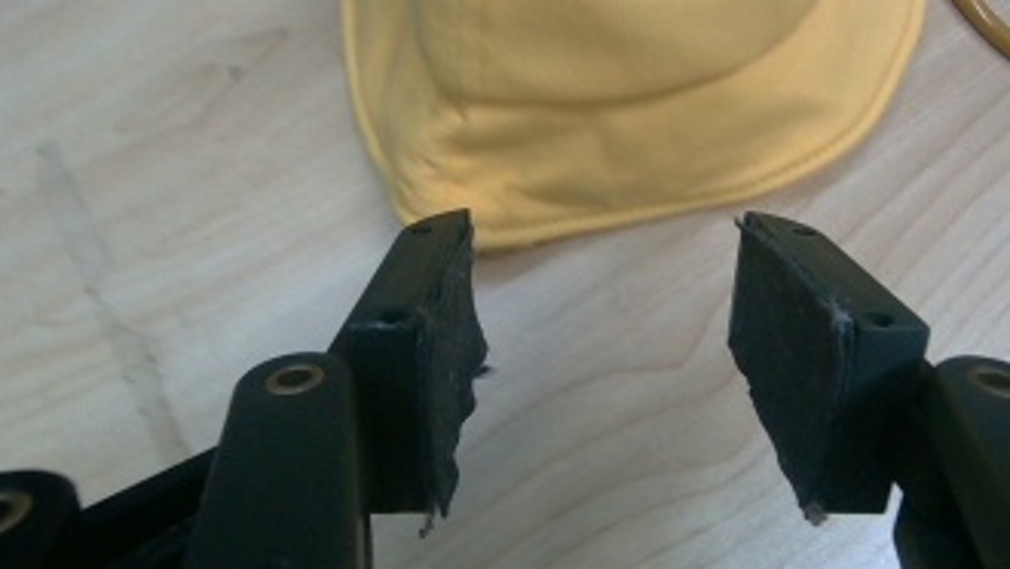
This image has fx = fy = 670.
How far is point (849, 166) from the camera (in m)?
0.188
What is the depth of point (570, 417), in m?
0.169
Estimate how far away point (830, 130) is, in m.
0.178
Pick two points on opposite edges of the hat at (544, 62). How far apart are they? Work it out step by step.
True span: about 16.6 cm
Edge pixels: (347, 62), (904, 62)
Apparent span = 904 - 347 = 557 px
